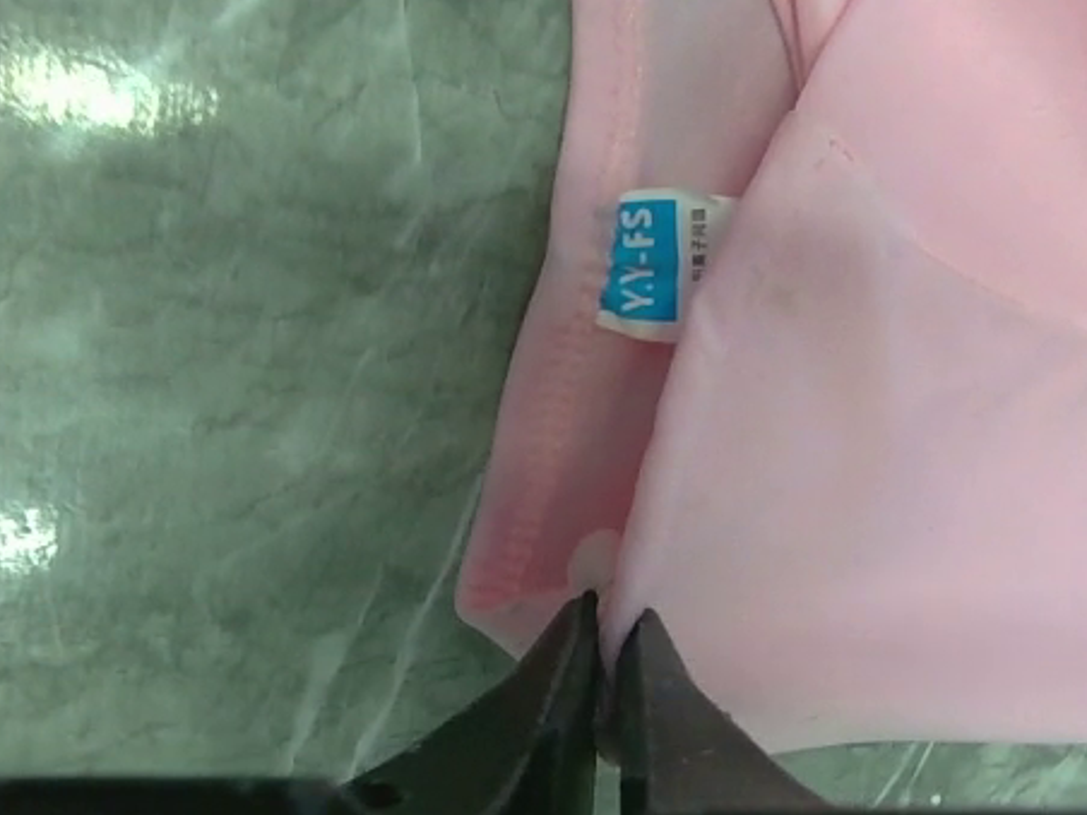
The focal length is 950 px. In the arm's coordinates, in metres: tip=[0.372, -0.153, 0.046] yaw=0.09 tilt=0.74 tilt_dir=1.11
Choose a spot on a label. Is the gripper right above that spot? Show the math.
Label: at (667, 236)
Where the gripper would land: (564, 581)
Error right in the picture ≈ 0.021 m
Error up in the picture ≈ 0.060 m
Picture right, in the arm's axes = (cos(yaw), sin(yaw)) = (cos(0.09), sin(0.09)) = (0.996, 0.090)
Picture up, in the arm's axes = (-sin(yaw), cos(yaw)) = (-0.090, 0.996)
Move = error right * picture right + error up * picture up = 0.021 * (0.996, 0.090) + 0.060 * (-0.090, 0.996) = (0.016, 0.062) m
New position = tip + move = (0.372, -0.153) + (0.016, 0.062) = (0.388, -0.091) m
Length of the move = sqrt(0.016^2 + 0.062^2) = 0.064 m
Lined up (within 0.02 m)? 0.064 >= 0.02, so no
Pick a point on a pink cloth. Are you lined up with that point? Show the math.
Pink cloth: at (1025, 441)
Where the gripper would land: (564, 581)
Error right in the picture ≈ 0.110 m
Error up in the picture ≈ 0.017 m
Picture right, in the arm's axes = (cos(yaw), sin(yaw)) = (cos(0.09), sin(0.09)) = (0.996, 0.090)
Picture up, in the arm's axes = (-sin(yaw), cos(yaw)) = (-0.090, 0.996)
Move = error right * picture right + error up * picture up = 0.110 * (0.996, 0.090) + 0.017 * (-0.090, 0.996) = (0.108, 0.027) m
New position = tip + move = (0.372, -0.153) + (0.108, 0.027) = (0.480, -0.126) m
Length of the move = sqrt(0.108^2 + 0.027^2) = 0.111 m
Lined up (within 0.02 m)? 0.111 >= 0.02, so no
